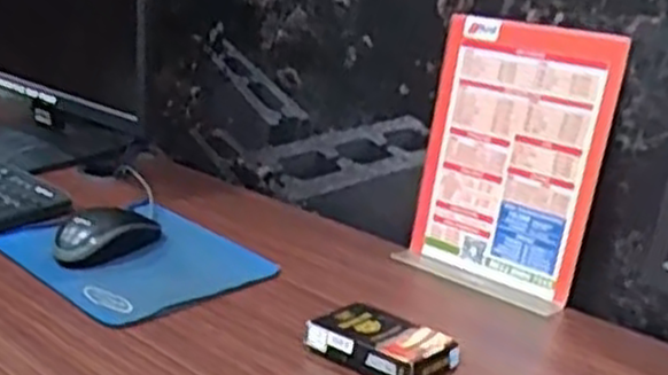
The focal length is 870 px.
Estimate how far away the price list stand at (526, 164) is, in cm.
71.7
